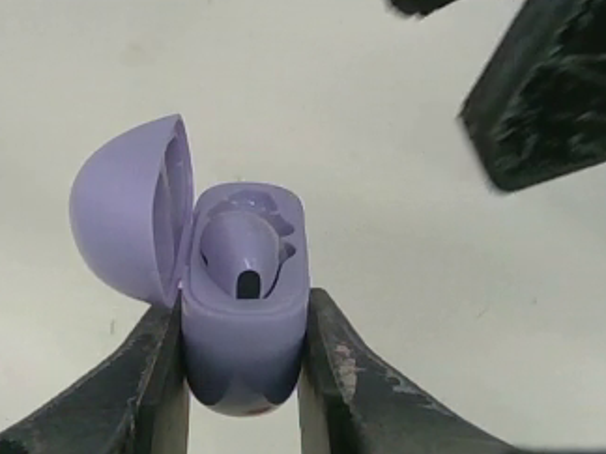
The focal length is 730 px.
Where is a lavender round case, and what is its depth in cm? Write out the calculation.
Location: (227, 256)
Edge pixels: (116, 138), (298, 360)
Size in the image = √((298 - 116)² + (360 - 138)²) = 287 px
Real size ≈ 4.6 cm
Depth = focal length · real size / size in the image = 730 · 4.6 / 287 = 11.7 cm
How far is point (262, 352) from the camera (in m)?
0.109
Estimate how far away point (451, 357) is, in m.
0.398
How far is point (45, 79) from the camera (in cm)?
57.5
